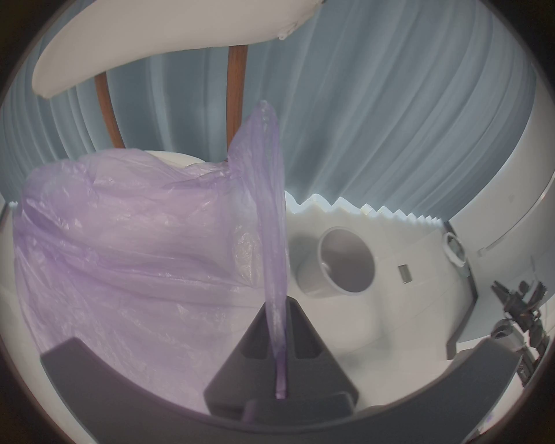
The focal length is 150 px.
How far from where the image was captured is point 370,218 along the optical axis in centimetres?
94.3

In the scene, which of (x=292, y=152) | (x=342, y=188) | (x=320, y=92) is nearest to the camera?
(x=320, y=92)

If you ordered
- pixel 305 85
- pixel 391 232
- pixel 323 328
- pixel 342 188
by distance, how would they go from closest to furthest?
pixel 305 85 → pixel 323 328 → pixel 342 188 → pixel 391 232

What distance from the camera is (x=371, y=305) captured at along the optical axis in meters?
0.590

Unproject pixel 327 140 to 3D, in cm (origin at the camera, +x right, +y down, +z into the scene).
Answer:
(19.3, -31.2, 51.0)

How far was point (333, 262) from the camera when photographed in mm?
628

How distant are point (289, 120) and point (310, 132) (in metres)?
0.152

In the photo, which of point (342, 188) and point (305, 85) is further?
point (342, 188)

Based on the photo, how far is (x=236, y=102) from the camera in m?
0.201

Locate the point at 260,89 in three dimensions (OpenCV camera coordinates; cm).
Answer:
(-5.6, -44.4, 39.3)

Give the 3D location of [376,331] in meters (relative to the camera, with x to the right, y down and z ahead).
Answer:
(0.459, 0.503, 0.517)

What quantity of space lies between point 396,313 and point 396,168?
75.9 centimetres

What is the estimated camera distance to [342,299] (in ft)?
1.932

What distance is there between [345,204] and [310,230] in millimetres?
382

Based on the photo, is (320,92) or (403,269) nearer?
(320,92)

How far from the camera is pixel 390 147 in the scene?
1.920ft

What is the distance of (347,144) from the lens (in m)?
0.604

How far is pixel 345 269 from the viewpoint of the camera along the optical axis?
0.564 meters

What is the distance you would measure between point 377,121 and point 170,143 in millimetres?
797

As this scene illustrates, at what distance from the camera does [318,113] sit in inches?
18.97

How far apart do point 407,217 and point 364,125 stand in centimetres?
107.0

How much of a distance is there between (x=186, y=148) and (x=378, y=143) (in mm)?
776

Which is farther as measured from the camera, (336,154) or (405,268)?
(405,268)
